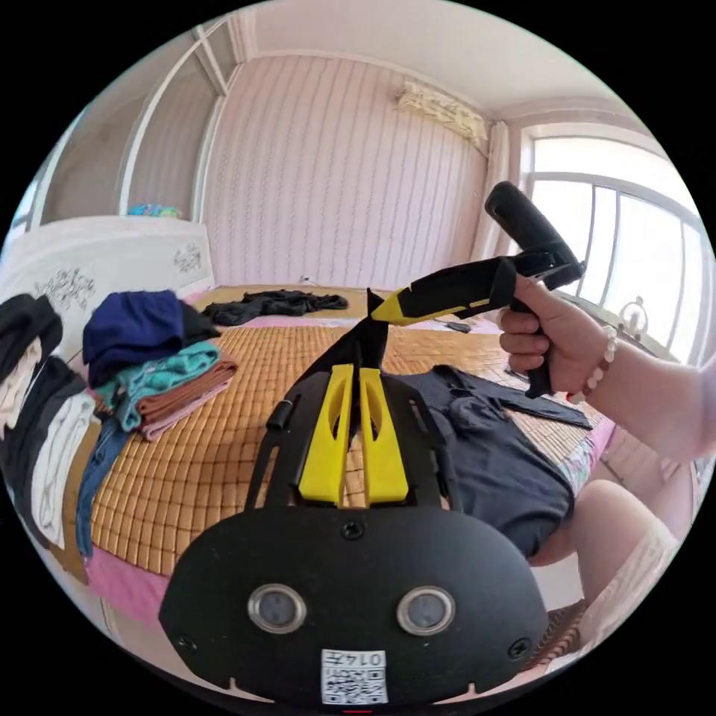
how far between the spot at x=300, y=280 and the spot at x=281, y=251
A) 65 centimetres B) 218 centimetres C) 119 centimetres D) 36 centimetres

D

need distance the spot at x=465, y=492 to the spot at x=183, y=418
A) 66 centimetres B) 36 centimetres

A

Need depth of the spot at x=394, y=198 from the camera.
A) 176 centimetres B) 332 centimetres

A

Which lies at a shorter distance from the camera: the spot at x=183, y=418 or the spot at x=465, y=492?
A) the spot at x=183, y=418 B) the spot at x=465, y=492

B

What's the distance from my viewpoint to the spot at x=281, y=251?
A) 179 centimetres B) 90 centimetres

A

